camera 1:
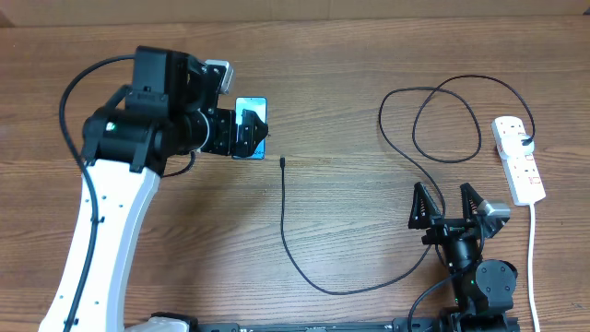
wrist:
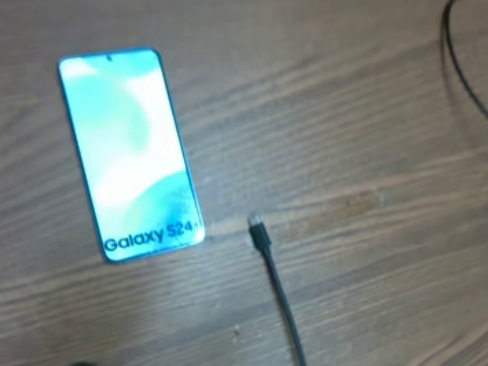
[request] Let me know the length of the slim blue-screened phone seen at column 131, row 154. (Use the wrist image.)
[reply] 0.155 meters
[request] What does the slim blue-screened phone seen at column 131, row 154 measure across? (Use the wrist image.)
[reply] 0.074 meters
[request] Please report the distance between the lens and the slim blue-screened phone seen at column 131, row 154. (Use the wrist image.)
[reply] 0.333 meters
